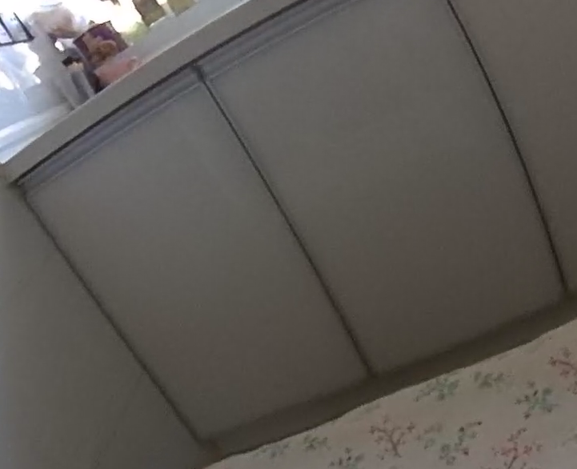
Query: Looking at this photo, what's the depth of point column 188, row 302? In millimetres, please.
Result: Maybe 1039 millimetres.
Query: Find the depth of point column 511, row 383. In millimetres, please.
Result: The depth is 527 millimetres.
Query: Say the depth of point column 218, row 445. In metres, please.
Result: It's roughly 1.158 metres from the lens.
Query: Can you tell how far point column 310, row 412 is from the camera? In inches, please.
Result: Roughly 43.5 inches from the viewpoint.
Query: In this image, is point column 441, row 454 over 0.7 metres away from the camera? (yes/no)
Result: no
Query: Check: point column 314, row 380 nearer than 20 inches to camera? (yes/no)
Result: no
